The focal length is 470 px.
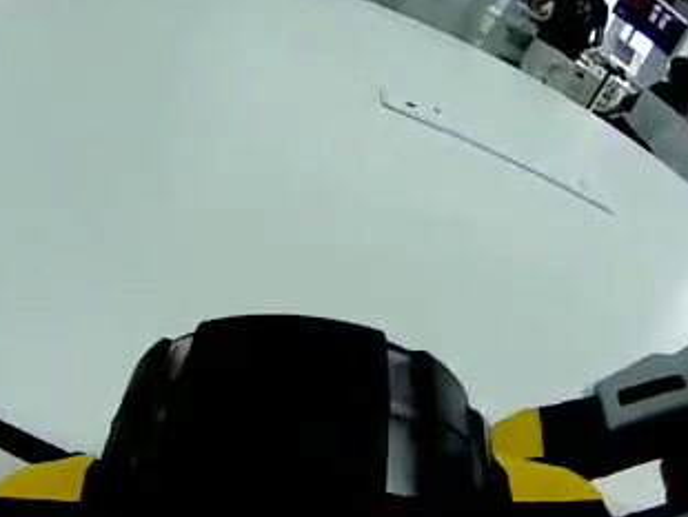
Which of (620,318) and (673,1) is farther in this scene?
(673,1)

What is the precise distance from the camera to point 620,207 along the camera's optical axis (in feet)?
1.685

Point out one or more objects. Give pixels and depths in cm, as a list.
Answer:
- round black tape measure (291, 398): 7.4 cm

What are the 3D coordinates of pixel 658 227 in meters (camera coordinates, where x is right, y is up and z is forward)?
(0.439, 0.041, 0.545)

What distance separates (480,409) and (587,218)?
1.040ft

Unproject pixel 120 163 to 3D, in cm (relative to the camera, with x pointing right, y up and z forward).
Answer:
(-11.6, 5.0, 22.2)

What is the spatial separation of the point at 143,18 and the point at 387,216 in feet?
1.059

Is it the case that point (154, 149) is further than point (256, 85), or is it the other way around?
point (256, 85)

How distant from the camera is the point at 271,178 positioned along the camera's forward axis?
10.32 inches

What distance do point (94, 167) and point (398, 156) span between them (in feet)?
0.715

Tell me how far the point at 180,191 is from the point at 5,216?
0.293ft

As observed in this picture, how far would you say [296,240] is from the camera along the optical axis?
231 millimetres

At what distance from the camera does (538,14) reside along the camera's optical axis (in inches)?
103.67

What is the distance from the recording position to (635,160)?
83.2 centimetres

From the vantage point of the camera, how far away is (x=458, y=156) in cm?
39.7

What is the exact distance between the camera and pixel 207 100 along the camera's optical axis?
11.95 inches

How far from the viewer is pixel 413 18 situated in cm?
92.0

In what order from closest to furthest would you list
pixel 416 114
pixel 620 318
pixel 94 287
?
1. pixel 94 287
2. pixel 620 318
3. pixel 416 114
